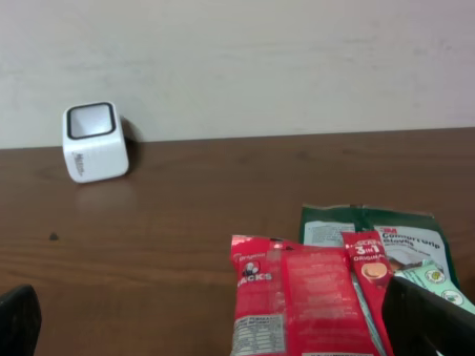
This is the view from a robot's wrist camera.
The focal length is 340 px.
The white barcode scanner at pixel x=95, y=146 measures 85 mm across.
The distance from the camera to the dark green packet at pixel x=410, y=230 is 341 mm.
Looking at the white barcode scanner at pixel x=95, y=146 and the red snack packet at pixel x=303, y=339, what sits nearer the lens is the red snack packet.
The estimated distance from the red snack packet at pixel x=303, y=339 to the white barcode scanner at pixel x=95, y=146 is 372 mm.
